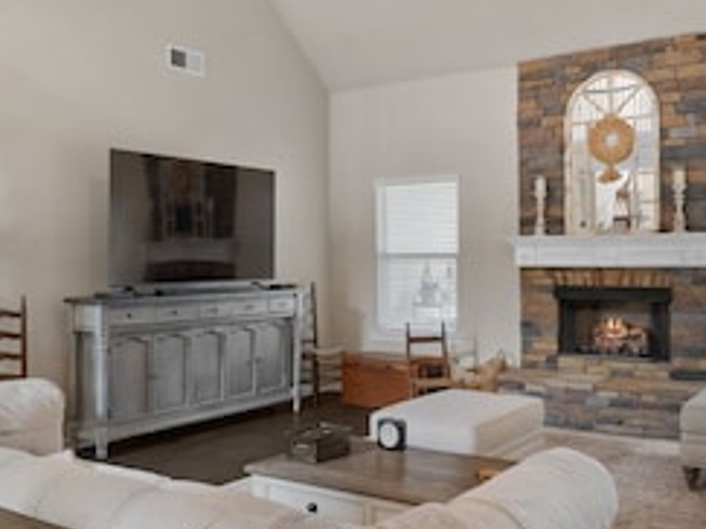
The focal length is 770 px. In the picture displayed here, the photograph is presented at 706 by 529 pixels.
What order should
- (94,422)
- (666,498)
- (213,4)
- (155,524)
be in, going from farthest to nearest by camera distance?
(213,4) → (94,422) → (666,498) → (155,524)

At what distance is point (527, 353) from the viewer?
6.45 metres

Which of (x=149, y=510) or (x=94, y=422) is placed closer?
(x=149, y=510)

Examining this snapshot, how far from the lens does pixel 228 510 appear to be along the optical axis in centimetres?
142

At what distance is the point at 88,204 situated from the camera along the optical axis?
5622mm

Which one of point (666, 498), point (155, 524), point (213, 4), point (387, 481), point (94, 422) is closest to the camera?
point (155, 524)

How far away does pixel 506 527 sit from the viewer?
1.39 metres

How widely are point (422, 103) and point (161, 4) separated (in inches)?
96.6

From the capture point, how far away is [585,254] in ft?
19.9

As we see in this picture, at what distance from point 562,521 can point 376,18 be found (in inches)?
230

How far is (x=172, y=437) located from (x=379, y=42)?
3.82 meters

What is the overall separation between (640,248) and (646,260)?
99 mm

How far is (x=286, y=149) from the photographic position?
7.23 metres

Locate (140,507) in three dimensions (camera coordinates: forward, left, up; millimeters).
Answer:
(1474, 395, -457)

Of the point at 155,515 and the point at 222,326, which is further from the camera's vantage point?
the point at 222,326

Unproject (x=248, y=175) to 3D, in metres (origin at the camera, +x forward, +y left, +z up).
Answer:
(6.44, 0.85, 0.74)

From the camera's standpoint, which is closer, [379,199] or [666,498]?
[666,498]

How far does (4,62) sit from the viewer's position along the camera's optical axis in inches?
200

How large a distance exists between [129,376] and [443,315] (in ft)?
9.63

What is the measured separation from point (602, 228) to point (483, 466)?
12.1 feet

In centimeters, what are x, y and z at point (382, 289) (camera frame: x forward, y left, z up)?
(738, -30, -24)

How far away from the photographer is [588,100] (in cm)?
623

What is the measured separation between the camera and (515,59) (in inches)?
259
